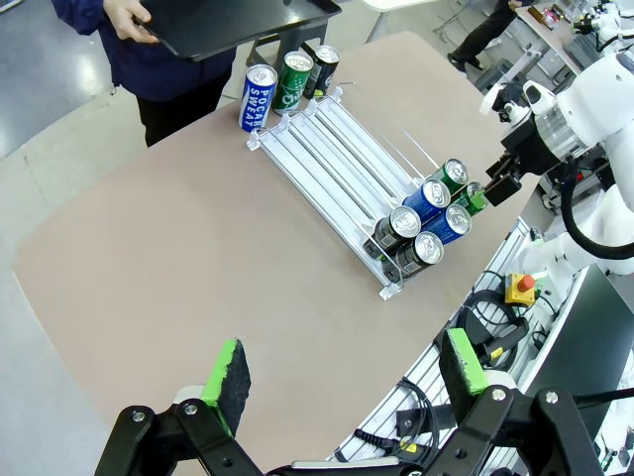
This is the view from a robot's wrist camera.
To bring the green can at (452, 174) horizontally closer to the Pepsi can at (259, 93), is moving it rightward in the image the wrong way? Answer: yes
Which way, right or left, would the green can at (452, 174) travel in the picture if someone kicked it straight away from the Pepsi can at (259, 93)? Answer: right
